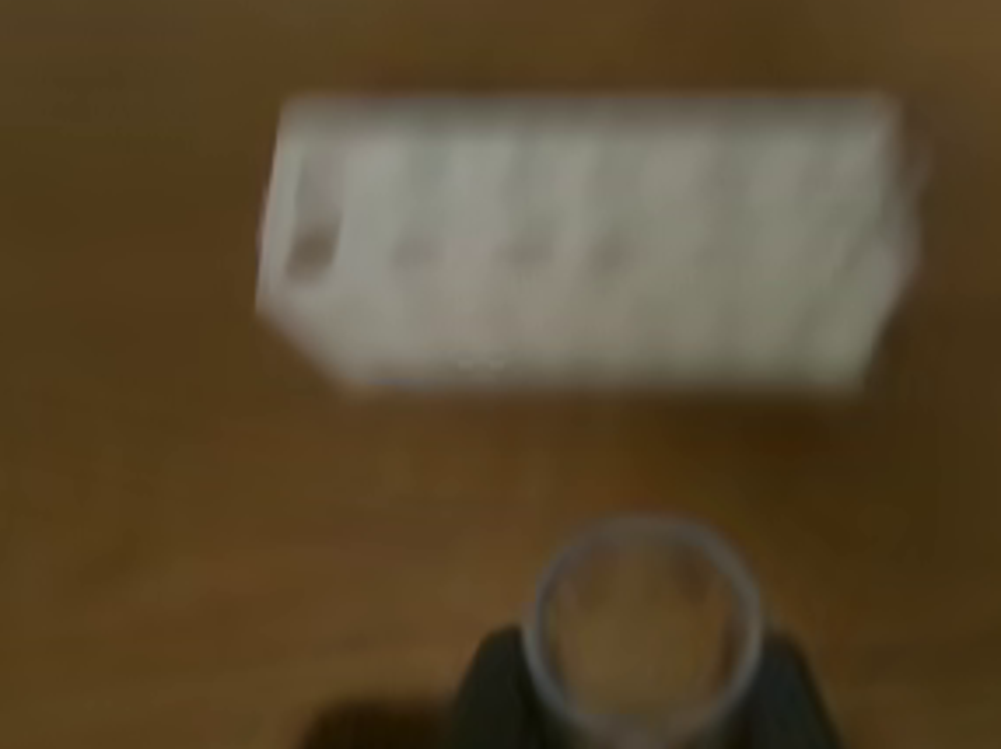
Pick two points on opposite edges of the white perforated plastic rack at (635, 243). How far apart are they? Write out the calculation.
Physical size ≈ 18.3 cm
Opposite edges: (264, 243), (911, 243)
Size in pixels = 911 - 264 = 647 px
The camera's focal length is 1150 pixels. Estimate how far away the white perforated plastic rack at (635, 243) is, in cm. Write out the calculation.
Distance = focal length * physical size / size in pixels = 1150 * 18.3 / 647 = 32.5 cm
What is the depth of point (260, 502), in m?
0.386
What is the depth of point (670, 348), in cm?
37.7
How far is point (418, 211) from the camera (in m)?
0.320
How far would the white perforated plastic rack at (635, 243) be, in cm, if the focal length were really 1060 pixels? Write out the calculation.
Distance = focal length * physical size / size in pixels = 1060 * 18.3 / 647 = 30.0 cm
